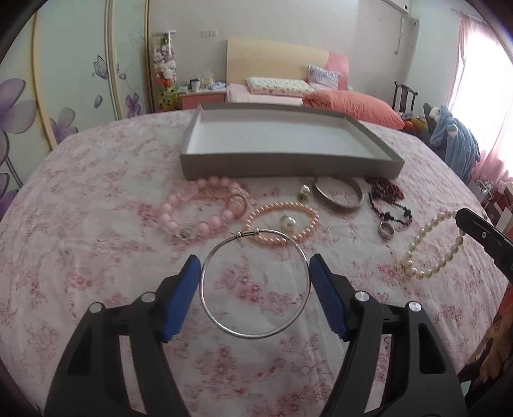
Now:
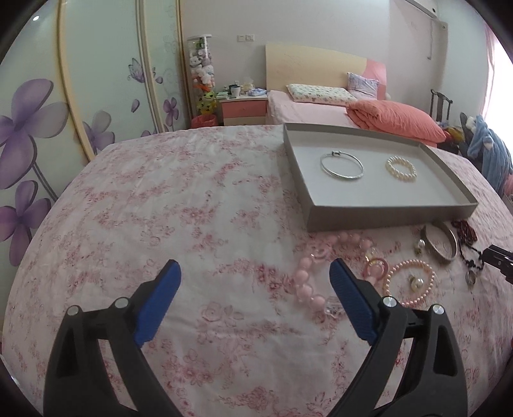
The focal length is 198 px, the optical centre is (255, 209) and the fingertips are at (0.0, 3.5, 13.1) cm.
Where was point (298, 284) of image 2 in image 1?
[162, 215]
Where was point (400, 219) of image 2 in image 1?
[284, 168]
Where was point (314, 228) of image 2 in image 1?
[189, 176]
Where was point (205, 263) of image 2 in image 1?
[108, 205]
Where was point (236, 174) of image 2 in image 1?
[150, 146]
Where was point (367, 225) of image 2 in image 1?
[246, 174]
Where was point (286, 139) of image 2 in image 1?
[197, 114]
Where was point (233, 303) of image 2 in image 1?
[116, 229]
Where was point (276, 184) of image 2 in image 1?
[177, 151]
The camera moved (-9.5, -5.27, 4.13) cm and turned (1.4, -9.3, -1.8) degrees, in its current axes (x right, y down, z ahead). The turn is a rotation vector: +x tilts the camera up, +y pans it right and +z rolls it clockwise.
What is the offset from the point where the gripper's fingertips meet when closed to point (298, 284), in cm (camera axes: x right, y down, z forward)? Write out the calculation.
Same point in image 1: (162, 215)
Lens distortion: too large to triangulate
Estimated depth ≈ 14.8 cm
Right of the camera ≈ 3.4 cm
Down from the camera ≈ 6.1 cm
From the fingertips = (right, down, depth) − fingertips = (3.4, 6.1, 14.8) − (0.0, 3.5, 13.1) = (3.4, 2.6, 1.7) cm
Would closing now pinch that exact spot? no
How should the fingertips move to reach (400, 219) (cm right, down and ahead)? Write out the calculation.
Same point in image 1: (284, 168)
Lens distortion: too large to triangulate
Estimated depth ≈ 17.6 cm
Right of the camera ≈ 16.1 cm
Down from the camera ≈ 1.1 cm
From the fingertips = (right, down, depth) − fingertips = (16.1, 1.1, 17.6) − (0.0, 3.5, 13.1) = (16.1, -2.4, 4.5) cm
Would closing now pinch that exact spot? no
